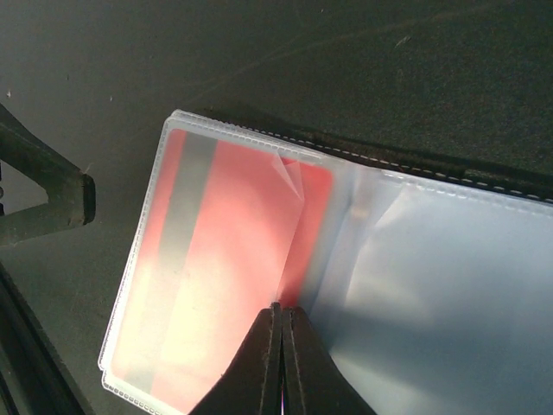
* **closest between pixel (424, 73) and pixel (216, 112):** pixel (424, 73)
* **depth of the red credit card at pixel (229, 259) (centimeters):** 10.0
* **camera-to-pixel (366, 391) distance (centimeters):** 8.2
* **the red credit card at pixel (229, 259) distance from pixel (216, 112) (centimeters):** 6.0
